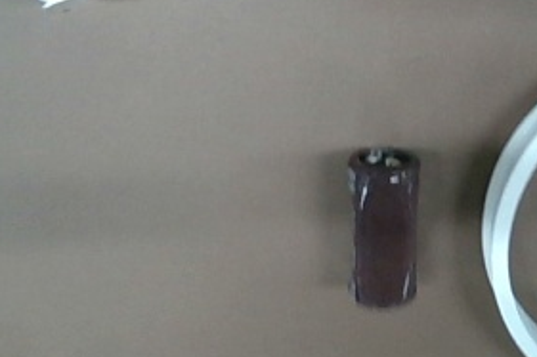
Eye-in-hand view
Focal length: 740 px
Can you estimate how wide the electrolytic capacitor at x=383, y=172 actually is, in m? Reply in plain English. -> Around 0.025 m, I'd say.
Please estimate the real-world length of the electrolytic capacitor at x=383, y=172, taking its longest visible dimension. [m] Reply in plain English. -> It's about 0.066 m long.
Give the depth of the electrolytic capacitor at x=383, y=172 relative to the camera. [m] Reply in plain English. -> Around 0.290 m.
